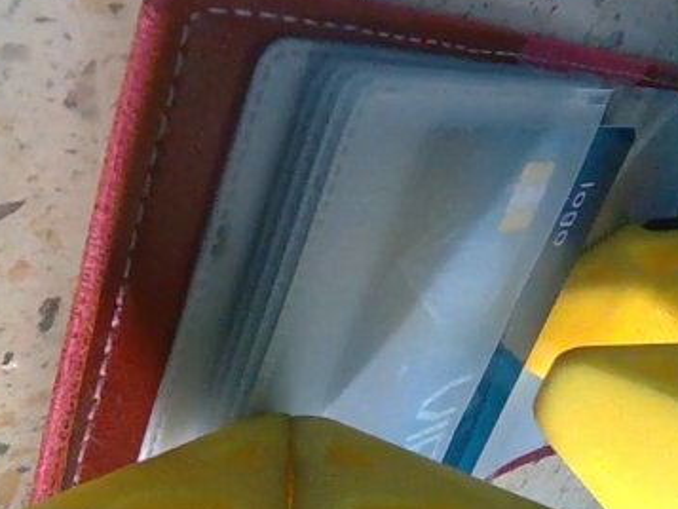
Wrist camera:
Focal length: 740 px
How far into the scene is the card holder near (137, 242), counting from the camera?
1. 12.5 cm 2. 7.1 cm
2.
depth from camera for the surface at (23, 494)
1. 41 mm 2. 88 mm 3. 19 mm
2.
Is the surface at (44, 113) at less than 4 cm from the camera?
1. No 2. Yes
1.
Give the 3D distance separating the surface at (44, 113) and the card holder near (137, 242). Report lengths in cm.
1.6 cm
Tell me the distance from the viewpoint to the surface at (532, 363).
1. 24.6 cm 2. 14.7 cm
2.
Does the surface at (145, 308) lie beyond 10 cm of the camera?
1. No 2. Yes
1.
